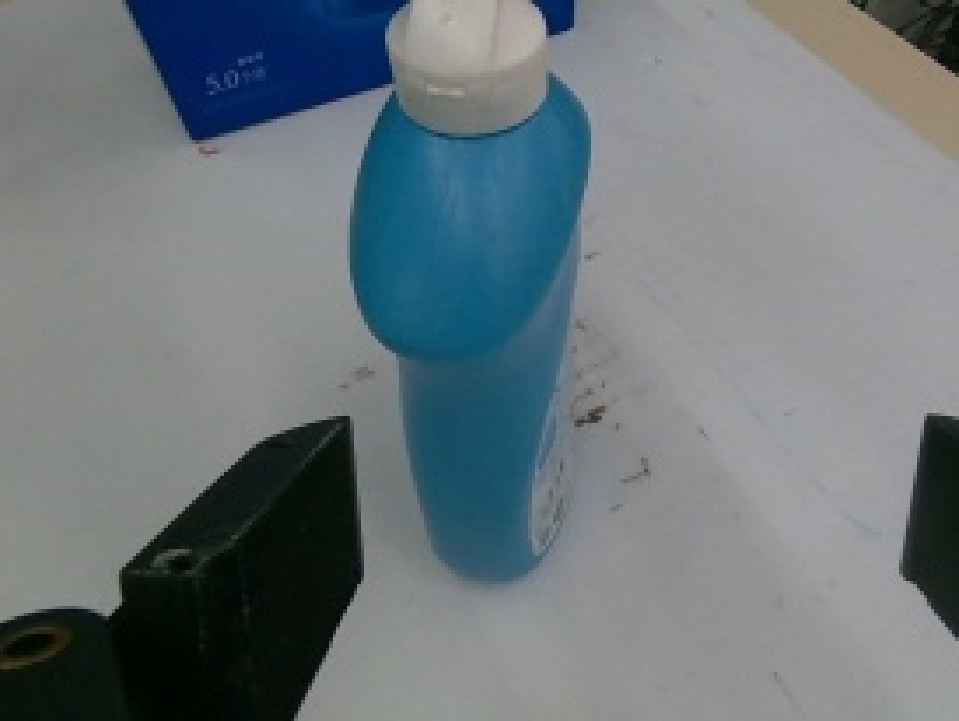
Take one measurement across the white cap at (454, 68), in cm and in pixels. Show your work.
Real size: about 3.0 cm
Edge pixels: (393, 68), (544, 68)
Size in pixels = 544 - 393 = 151 px
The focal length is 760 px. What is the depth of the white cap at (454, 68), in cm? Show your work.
Distance from the camera = focal length * real size / size in pixels = 760 * 3.0 / 151 = 15.1 cm
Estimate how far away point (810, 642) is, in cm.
27.2
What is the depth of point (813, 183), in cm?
40.6
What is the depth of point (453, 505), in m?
0.237
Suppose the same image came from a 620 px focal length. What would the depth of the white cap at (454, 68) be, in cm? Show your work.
Distance from the camera = focal length * real size / size in pixels = 620 * 3.0 / 151 = 12.3 cm
